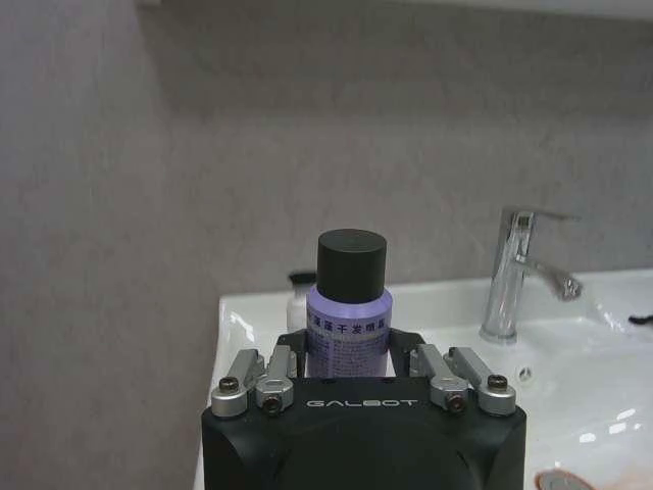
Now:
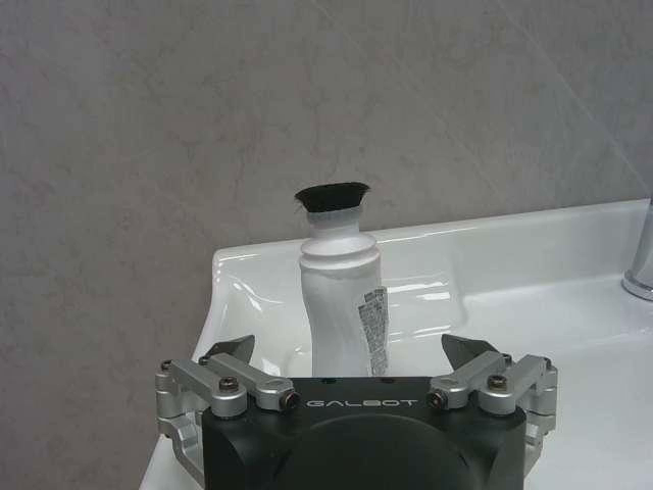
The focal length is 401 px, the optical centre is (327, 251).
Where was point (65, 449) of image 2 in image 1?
[87, 441]
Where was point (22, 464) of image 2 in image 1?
[51, 453]
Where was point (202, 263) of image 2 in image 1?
[209, 305]
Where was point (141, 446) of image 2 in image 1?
[145, 440]
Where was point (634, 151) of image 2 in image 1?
[489, 247]
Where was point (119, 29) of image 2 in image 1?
[177, 158]
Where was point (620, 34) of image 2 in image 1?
[476, 180]
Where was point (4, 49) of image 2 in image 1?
[103, 165]
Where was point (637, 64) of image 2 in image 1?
[487, 197]
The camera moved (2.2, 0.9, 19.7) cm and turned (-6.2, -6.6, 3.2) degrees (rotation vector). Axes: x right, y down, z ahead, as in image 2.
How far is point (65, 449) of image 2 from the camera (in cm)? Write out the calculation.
Same point in image 1: (87, 441)
Lens distortion: small
Without the rotation = (87, 441) rotated by (6.2, 6.6, -3.2) degrees = (163, 392)
Shift in x = 163 - 65 = 98 px
Pixels from centre = 163 - 327 = -164 px
Depth = (focal length * move right - pixels from centre * move ahead) / shift = (401 * 2.2 - (-164) * 19.7) / 98 = (882.2 - (-3230.8)) / 98 = 4113 / 98 = 42.0 cm
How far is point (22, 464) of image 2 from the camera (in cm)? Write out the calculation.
Same point in image 1: (51, 453)
Lens distortion: small
Without the rotation = (51, 453) rotated by (6.2, 6.6, -3.2) degrees = (134, 402)
Shift in x = 134 - 22 = 112 px
Pixels from centre = 134 - 327 = -193 px
Depth = (focal length * move right - pixels from centre * move ahead) / shift = (401 * 2.2 - (-193) * 19.7) / 112 = (882.2 - (-3802.1)) / 112 = 4684.3 / 112 = 41.8 cm
